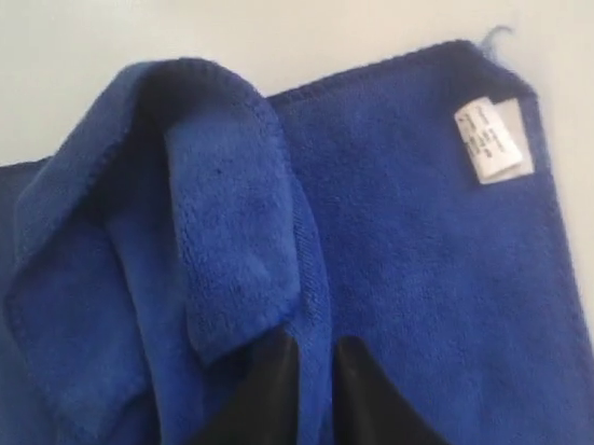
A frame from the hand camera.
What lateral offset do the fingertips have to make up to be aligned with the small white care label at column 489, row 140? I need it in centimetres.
6.0 centimetres to the right.
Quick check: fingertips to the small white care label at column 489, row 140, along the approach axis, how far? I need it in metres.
0.075 metres.
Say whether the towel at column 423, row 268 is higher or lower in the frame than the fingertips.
Higher.
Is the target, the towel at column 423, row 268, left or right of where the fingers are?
Right.
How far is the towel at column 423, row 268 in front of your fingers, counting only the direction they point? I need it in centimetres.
6.4 centimetres.
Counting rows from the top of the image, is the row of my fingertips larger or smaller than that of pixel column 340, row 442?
Smaller.
